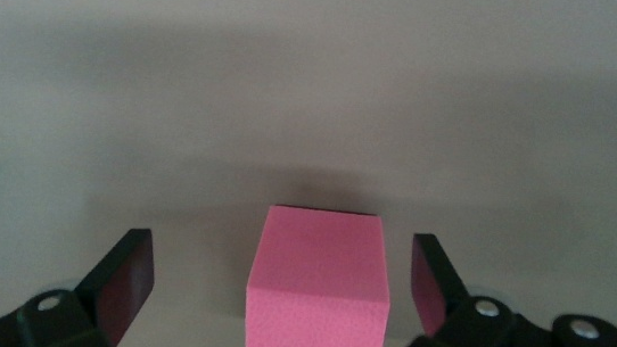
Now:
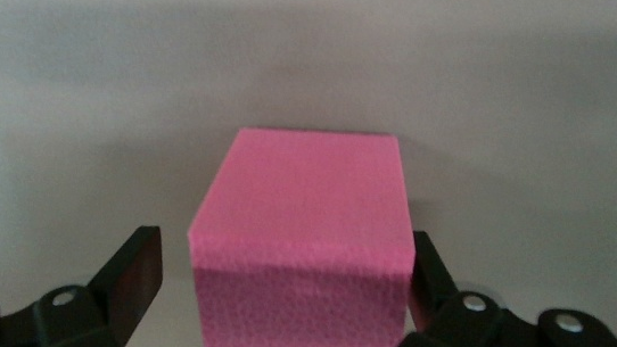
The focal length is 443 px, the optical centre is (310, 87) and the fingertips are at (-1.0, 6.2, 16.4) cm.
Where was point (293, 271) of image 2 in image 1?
[311, 317]
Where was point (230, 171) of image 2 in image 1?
[267, 242]
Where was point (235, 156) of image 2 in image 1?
[269, 228]
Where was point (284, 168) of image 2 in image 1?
[304, 242]
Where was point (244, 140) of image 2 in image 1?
[274, 216]
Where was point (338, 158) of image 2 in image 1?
[340, 234]
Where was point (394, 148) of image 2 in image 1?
[378, 226]
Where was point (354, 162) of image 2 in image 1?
[351, 235]
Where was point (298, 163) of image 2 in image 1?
[313, 237]
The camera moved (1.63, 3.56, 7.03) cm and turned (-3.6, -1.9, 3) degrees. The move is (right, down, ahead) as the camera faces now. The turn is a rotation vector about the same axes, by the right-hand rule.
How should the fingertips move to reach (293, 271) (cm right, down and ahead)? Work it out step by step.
Same point in image 1: (311, 317)
Lens distortion: small
Corrected for the turn = (311, 317) rotated by (3.6, 1.9, -3) degrees = (336, 282)
Shift in x = 336 - 293 = 43 px
Pixels from centre = 336 - 310 = 26 px
Depth = (focal length * move right - pixels from centre * move ahead) / shift = (443 * 1.63 - 26 * 7.03) / 43 = (722.09 - 182.78) / 43 = 539.31 / 43 = 12.5 cm
Right of the camera = (x - centre x) * depth / focal length = (293 - 310) * 12.5 / 443 = -0.5 cm
Down from the camera = (y - centre y) * depth / focal length = (271 - 87) * 12.5 / 443 = 5.2 cm
Offset = (right, down, depth) - fingertips = (-0.5, 5.2, 12.5) - (-1.0, 6.2, 16.4) = (0.5, -1.0, -3.9) cm
If I closed now, would that point be between the fingertips? maybe
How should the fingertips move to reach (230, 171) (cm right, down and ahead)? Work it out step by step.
Same point in image 1: (267, 242)
Lens distortion: small
Corrected for the turn = (267, 242) rotated by (3.6, 1.9, -3) degrees = (290, 213)
Shift in x = 290 - 230 = 60 px
Pixels from centre = 290 - 310 = -20 px
Depth = (focal length * move right - pixels from centre * move ahead) / shift = (443 * 1.63 - (-20) * 7.03) / 60 = (722.09 - (-140.6)) / 60 = 862.69 / 60 = 14.4 cm
Right of the camera = (x - centre x) * depth / focal length = (230 - 310) * 14.4 / 443 = -2.6 cm
Down from the camera = (y - centre y) * depth / focal length = (171 - 87) * 14.4 / 443 = 2.7 cm
Offset = (right, down, depth) - fingertips = (-2.6, 2.7, 14.4) - (-1.0, 6.2, 16.4) = (-1.6, -3.5, -2.0) cm
If I closed now, would that point be between the fingertips? no
